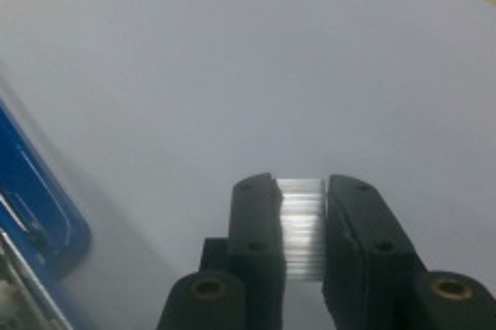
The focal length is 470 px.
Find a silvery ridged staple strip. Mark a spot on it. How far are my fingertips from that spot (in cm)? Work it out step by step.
Where the fingertips would meet: at (295, 212), depth ≈ 11.2 cm
Silvery ridged staple strip: at (305, 190), depth ≈ 9.8 cm
Ahead = object depth - fingertip depth = 9.8 - 11.2 = -1.4 cm
Right of the fingertips ≈ 0.1 cm
Down from the fingertips ≈ -0.5 cm
Distance = sqrt(ahead^2 + right^2 + down^2) = sqrt((-1.4)^2 + 0.1^2 + (-0.5)^2) = 1.5 cm
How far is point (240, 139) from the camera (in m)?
0.164
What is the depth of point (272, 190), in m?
0.096
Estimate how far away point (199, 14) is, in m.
0.188
